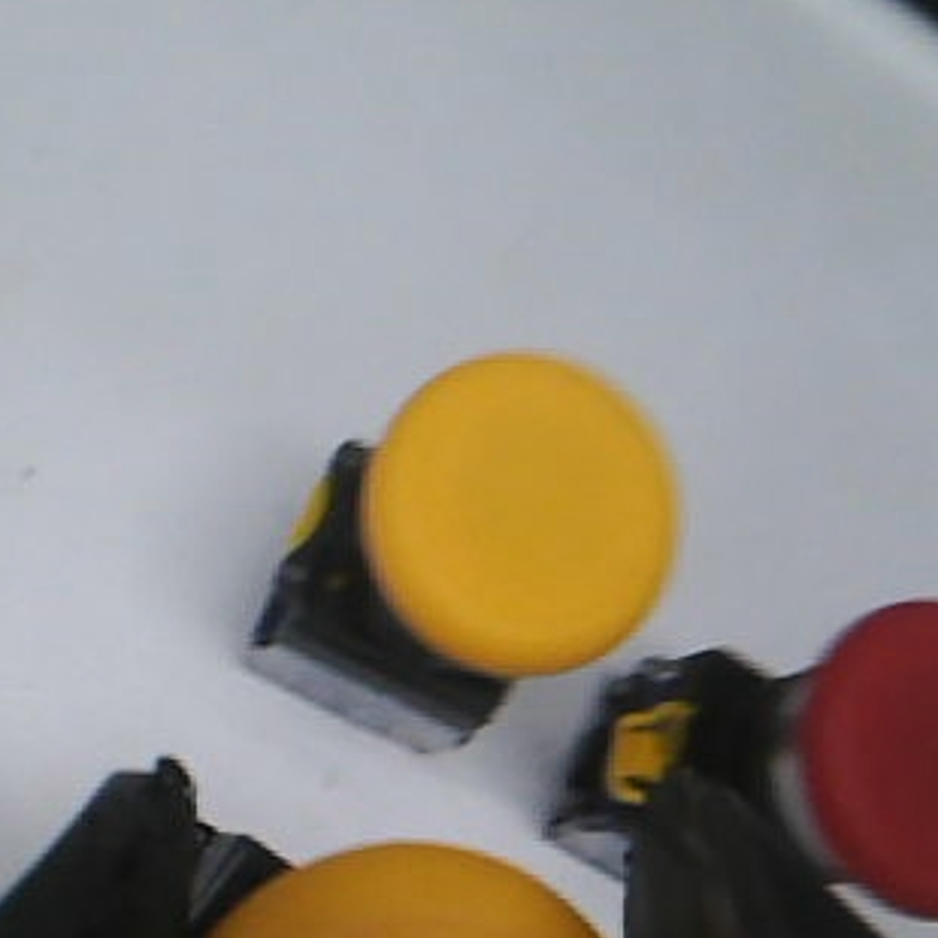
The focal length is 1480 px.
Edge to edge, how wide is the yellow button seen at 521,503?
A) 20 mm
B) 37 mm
B
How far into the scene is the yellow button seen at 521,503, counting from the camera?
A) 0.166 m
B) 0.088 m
A
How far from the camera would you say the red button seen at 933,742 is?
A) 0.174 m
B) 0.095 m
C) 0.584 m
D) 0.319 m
A
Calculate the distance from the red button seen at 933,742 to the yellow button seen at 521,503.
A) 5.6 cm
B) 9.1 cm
A
